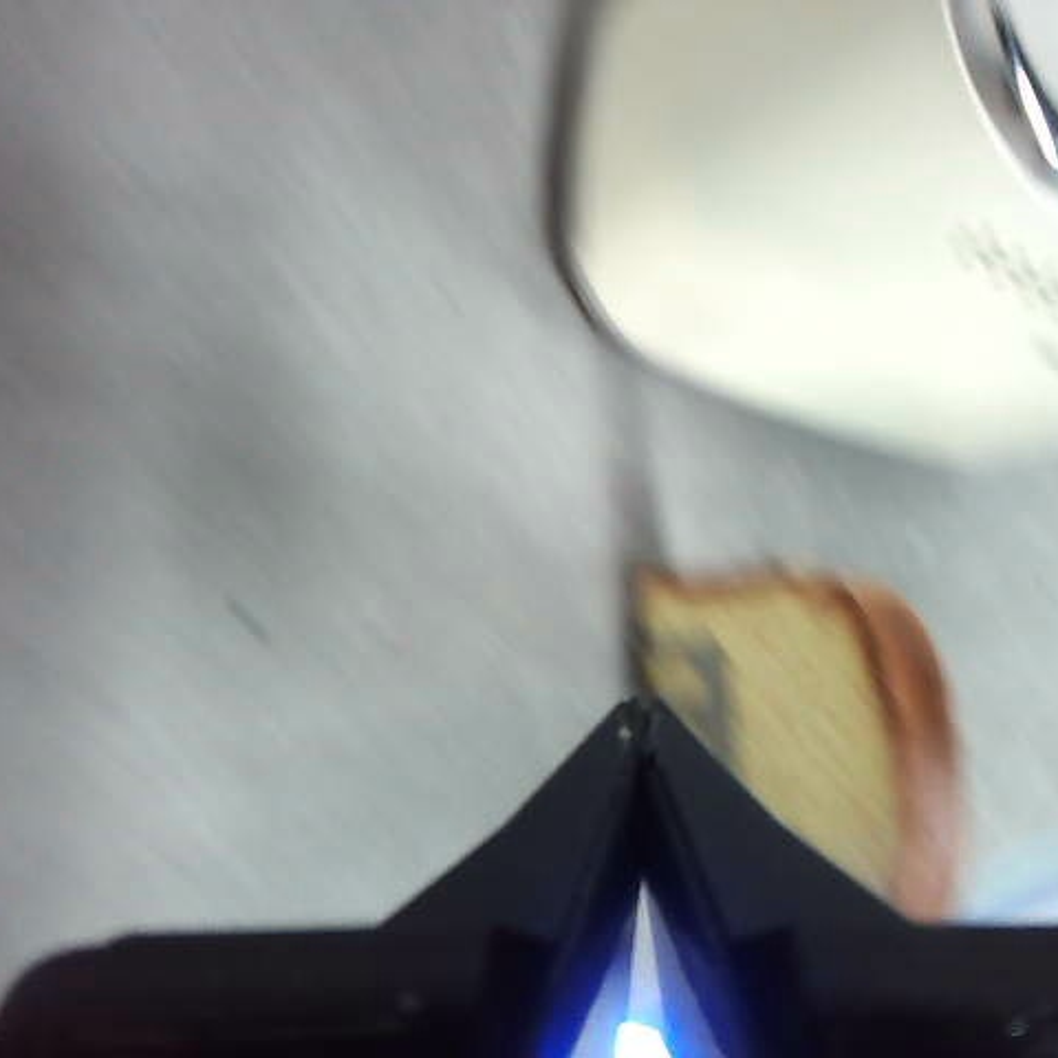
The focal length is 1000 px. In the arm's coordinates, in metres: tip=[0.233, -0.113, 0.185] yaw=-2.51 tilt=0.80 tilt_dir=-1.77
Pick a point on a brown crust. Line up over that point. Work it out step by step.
Brown crust: pixel (891, 633)
Spot straight below the gripper: (247, 708)
Offset right in the image ~ 0.142 m
Offset up in the image ~ 0.020 m
Image right, in the arm's axes = (cos(yaw), sin(yaw)) = (cos(-2.51), sin(-2.51)) = (-0.807, -0.590)
Image up, in the arm's axes = (-sin(yaw), cos(yaw)) = (0.590, -0.807)
Move = offset right * image right + offset up * image up = 0.142 * (-0.807, -0.590) + 0.020 * (0.590, -0.807) = (-0.103, -0.100) m
Target = tip + move = (0.233, -0.113) + (-0.103, -0.100) = (0.130, -0.213) m
Length of the move = sqrt((-0.103)**2 + (-0.100)**2) = 0.144 m
Already lined up (within 0.02 m)? 0.144 >= 0.02, so no
